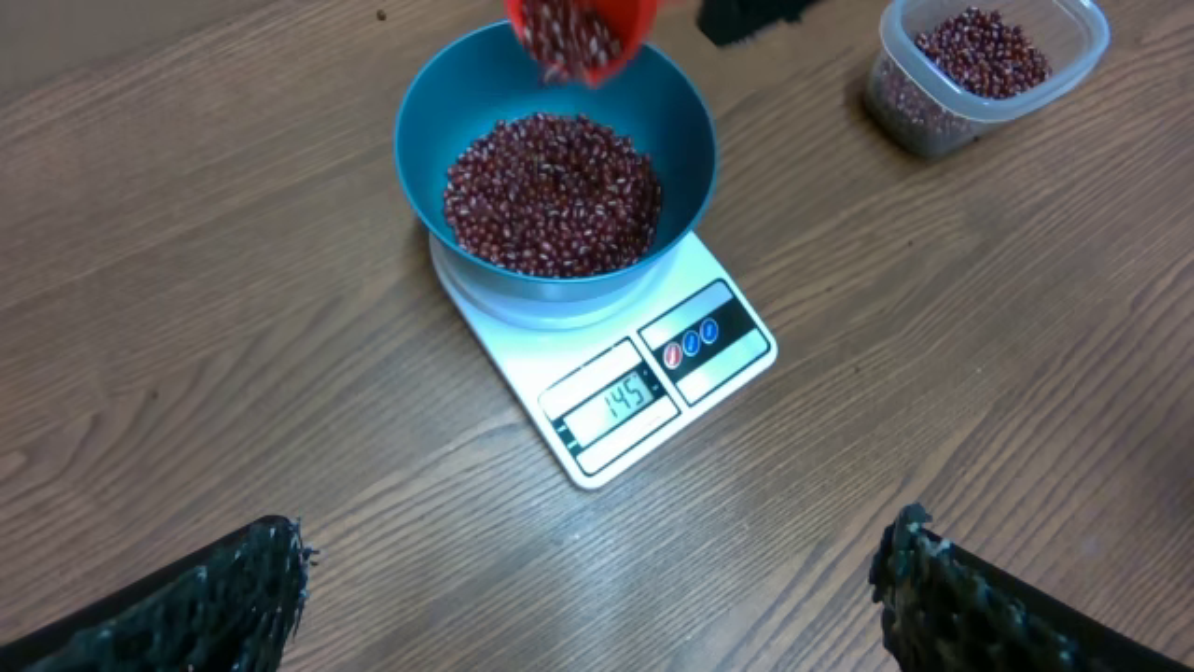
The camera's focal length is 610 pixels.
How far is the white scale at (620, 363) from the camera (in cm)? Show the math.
Physical size ≈ 14.9 cm
Edges: (502, 371), (699, 240)
Apparent size = √((699 - 502)² + (371 - 240)²) = 237 px
Distance from the camera = focal length · physical size / apparent size = 610 · 14.9 / 237 = 38.4 cm
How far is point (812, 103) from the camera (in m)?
0.472
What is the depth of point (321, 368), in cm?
35.9
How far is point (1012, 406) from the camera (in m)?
0.394
